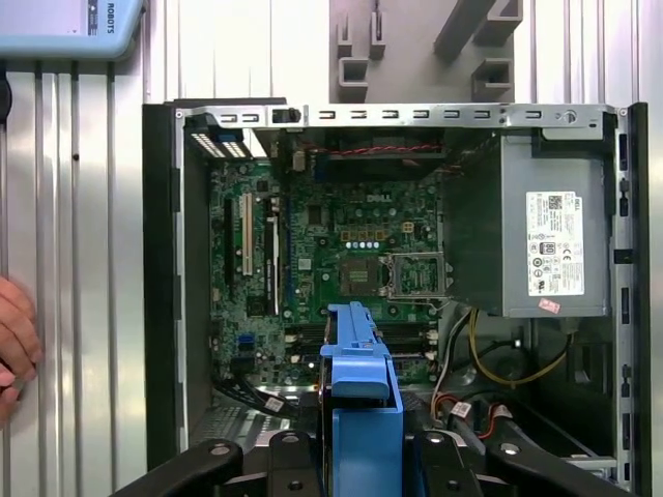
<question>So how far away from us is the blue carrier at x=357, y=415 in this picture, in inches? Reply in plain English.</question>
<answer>Measured from the camera, the blue carrier at x=357, y=415 is 4.9 inches away.</answer>
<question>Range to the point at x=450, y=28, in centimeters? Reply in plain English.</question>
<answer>In this image, the depth of the point at x=450, y=28 is roughly 40.7 centimeters.</answer>
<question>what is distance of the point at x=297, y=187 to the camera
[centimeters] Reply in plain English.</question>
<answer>The point at x=297, y=187 has a depth from the camera of 44.5 centimeters.</answer>
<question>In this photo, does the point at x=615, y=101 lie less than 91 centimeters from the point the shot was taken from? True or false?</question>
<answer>True.</answer>
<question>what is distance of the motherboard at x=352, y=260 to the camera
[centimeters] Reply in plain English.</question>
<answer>In camera coordinates, the motherboard at x=352, y=260 has a depth of 44.3 centimeters.</answer>
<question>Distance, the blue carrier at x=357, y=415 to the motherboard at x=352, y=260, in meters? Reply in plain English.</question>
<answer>Between the blue carrier at x=357, y=415 and the motherboard at x=352, y=260, the distance is 0.322 meters.</answer>
